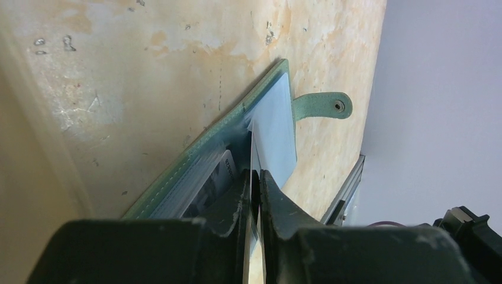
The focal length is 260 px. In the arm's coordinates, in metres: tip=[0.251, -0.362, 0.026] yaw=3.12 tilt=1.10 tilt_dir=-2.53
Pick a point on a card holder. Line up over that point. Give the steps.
Card holder: pixel (227, 135)
Spot straight below the gripper: (233, 169)
Error right in the image ≈ -0.011 m
Error up in the image ≈ 0.025 m
Image right, in the arm's axes = (cos(yaw), sin(yaw)) = (cos(3.12), sin(3.12)) = (-1.000, 0.022)
Image up, in the arm's axes = (-sin(yaw), cos(yaw)) = (-0.022, -1.000)
Move = error right × image right + error up × image up = -0.011 × (-1.000, 0.022) + 0.025 × (-0.022, -1.000) = (0.010, -0.025) m
Goal = tip + move = (0.251, -0.362) + (0.010, -0.025) = (0.261, -0.387) m
Length of the move = √(0.010² + (-0.025)²) = 0.027 m
Already lined up (within 0.02 m)? 0.027 ≥ 0.02, so no
